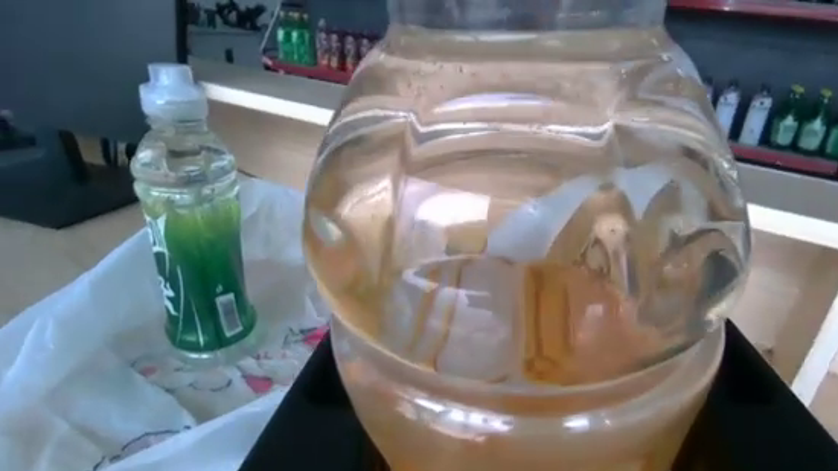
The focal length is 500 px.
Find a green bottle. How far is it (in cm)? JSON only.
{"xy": [192, 243], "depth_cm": 36.6}
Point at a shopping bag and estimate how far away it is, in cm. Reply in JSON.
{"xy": [92, 380], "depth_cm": 37.5}
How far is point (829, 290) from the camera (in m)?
0.393
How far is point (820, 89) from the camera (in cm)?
157.3
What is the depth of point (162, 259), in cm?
37.0
